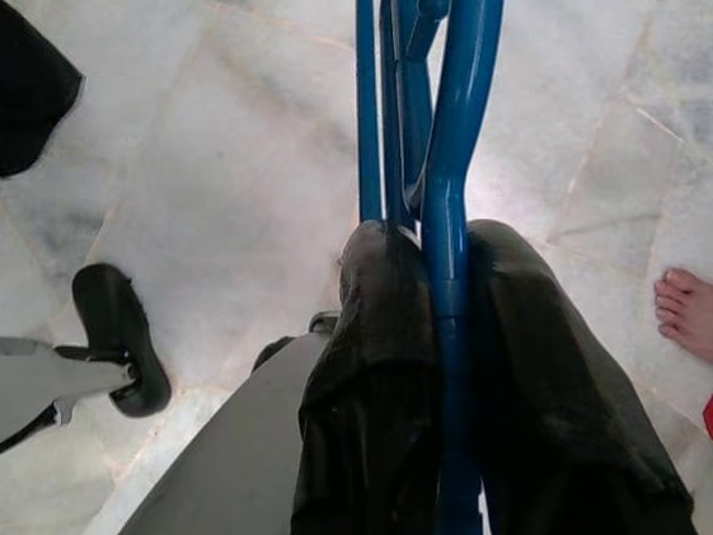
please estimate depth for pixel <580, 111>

I'd estimate 0.64 metres.

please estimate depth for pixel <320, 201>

I'd estimate 0.64 metres.

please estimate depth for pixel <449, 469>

I'd estimate 0.07 metres.

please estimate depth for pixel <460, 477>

I'd estimate 0.07 metres.

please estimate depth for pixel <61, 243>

I'd estimate 0.64 metres.

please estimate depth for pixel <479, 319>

I'd estimate 0.07 metres.

